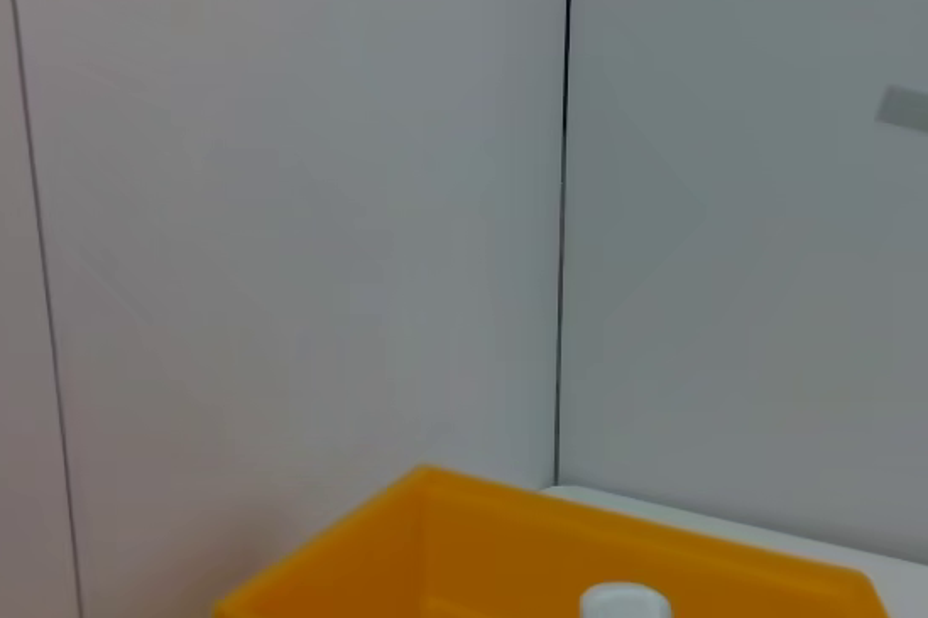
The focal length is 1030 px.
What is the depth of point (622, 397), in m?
0.684
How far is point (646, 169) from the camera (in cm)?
64.2
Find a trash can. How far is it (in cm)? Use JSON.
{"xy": [523, 605], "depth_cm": 43.0}
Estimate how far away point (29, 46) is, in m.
0.345
